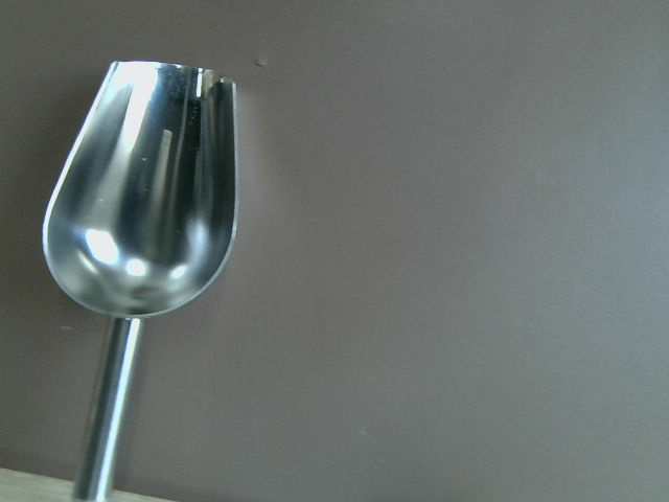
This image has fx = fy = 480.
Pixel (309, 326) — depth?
29.3 centimeters.
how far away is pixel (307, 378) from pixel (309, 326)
3.1 centimeters.
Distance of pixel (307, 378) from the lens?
29.4 centimeters.
